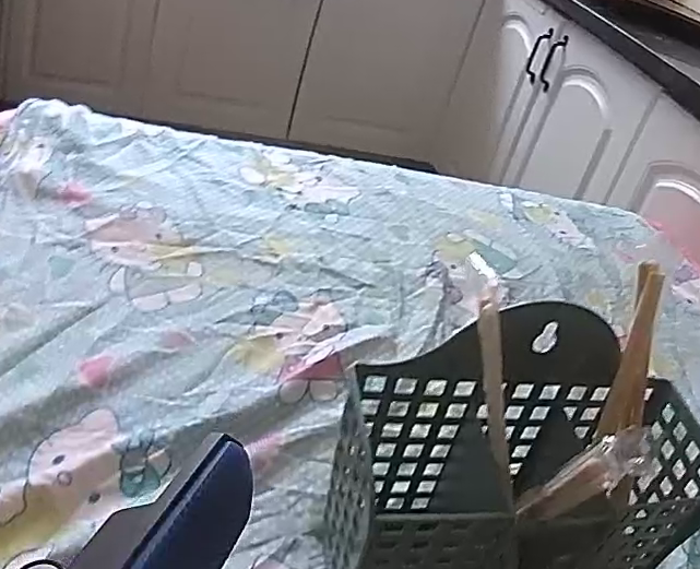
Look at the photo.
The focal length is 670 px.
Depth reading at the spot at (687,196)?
Approximately 86.6 centimeters
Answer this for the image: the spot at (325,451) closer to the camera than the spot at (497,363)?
No
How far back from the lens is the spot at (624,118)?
Approximately 102.8 centimeters
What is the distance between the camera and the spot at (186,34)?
Approximately 159.4 centimeters
